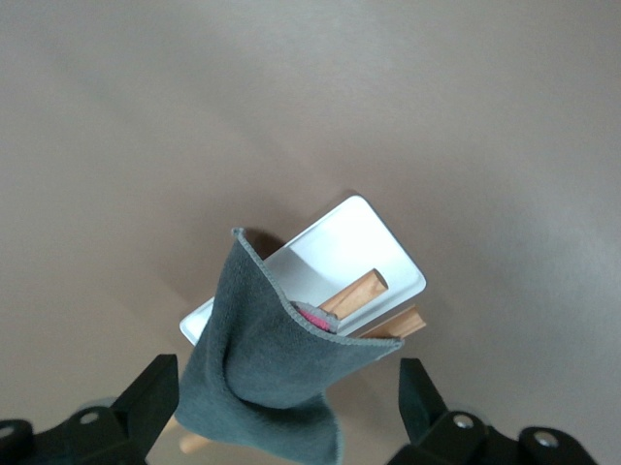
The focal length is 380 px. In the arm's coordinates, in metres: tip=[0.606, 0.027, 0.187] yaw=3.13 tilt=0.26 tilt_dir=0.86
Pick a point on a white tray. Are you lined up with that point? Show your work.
White tray: pixel (350, 242)
Where the gripper would land: (315, 308)
Error right in the picture ≈ 0.012 m
Error up in the picture ≈ 0.003 m
Picture right, in the arm's axes = (cos(yaw), sin(yaw)) = (cos(3.13), sin(3.13)) = (-1.000, 0.012)
Picture up, in the arm's axes = (-sin(yaw), cos(yaw)) = (-0.012, -1.000)
Move = error right × picture right + error up × picture up = 0.012 × (-1.000, 0.012) + 0.003 × (-0.012, -1.000) = (-0.012, -0.003) m
Target = tip + move = (0.606, 0.027) + (-0.012, -0.003) = (0.594, 0.024) m
Distance to move = √((-0.012)² + (-0.003)²) = 0.012 m
Lined up (within 0.02 m)? 0.012 < 0.02, so yes
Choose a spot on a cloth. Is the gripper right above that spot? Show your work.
Cloth: pixel (262, 367)
Where the gripper would land: (315, 308)
Error right in the picture ≈ -0.033 m
Error up in the picture ≈ -0.039 m
Picture right, in the arm's axes = (cos(yaw), sin(yaw)) = (cos(3.13), sin(3.13)) = (-1.000, 0.012)
Picture up, in the arm's axes = (-sin(yaw), cos(yaw)) = (-0.012, -1.000)
Move = error right × picture right + error up × picture up = -0.033 × (-1.000, 0.012) + (-0.039) × (-0.012, -1.000) = (0.033, 0.039) m
Target = tip + move = (0.606, 0.027) + (0.033, 0.039) = (0.639, 0.066) m
Distance to move = √(0.033² + 0.039²) = 0.051 m
Lined up (within 0.02 m)? 0.051 ≥ 0.02, so no
